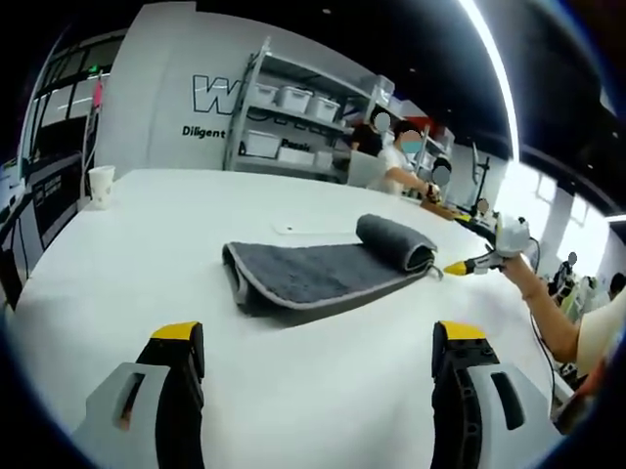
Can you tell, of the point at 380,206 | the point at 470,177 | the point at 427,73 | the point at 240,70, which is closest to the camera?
the point at 380,206

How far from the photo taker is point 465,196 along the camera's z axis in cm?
433.0

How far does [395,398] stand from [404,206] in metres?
1.093

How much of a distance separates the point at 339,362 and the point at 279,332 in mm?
64

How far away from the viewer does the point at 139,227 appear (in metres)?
0.263

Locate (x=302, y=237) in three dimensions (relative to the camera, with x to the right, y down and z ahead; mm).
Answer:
(-27, 7, 389)

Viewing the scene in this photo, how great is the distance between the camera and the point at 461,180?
4419mm

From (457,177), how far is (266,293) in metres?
5.987

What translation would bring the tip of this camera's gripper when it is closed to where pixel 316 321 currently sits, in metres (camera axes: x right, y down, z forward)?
(0.002, 0.043, 0.083)

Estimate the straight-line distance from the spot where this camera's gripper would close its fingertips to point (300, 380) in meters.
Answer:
0.071

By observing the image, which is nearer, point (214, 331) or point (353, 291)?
point (214, 331)

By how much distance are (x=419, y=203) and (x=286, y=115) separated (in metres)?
1.914

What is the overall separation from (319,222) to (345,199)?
0.356m

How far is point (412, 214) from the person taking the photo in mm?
947

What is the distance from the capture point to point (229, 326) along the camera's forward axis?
169 millimetres

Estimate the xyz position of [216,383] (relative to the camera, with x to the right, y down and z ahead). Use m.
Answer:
(-0.076, 0.113, 0.113)

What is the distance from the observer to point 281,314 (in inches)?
8.04

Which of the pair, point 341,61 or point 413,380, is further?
point 341,61

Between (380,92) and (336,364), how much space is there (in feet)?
9.974

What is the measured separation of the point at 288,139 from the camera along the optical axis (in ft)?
8.385

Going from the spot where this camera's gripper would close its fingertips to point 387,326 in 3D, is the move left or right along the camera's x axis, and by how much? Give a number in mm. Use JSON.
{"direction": "right", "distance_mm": 87}

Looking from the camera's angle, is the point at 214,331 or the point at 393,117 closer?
the point at 214,331

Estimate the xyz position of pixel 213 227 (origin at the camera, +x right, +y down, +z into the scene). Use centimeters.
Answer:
(-18.4, -1.3, 33.8)

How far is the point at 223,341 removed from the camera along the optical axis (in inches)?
5.97

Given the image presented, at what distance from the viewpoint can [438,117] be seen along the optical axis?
3584 mm

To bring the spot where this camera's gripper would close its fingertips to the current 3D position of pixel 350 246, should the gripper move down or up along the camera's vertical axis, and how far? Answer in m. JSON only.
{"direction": "up", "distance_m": 0.029}

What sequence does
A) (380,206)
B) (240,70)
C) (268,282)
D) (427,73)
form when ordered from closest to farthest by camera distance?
(268,282) < (380,206) < (240,70) < (427,73)
